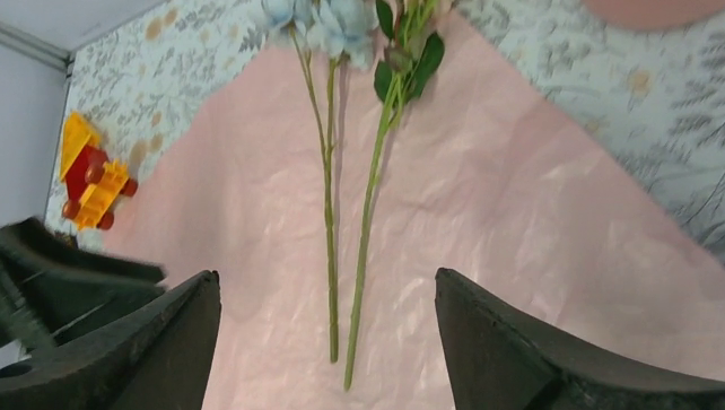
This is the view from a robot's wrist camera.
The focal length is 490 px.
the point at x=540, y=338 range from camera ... 4 in.
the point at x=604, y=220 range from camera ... 13 in.
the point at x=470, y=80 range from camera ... 17 in.
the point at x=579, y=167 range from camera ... 13 in.
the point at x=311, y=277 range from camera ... 18 in.
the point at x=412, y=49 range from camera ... 17 in.
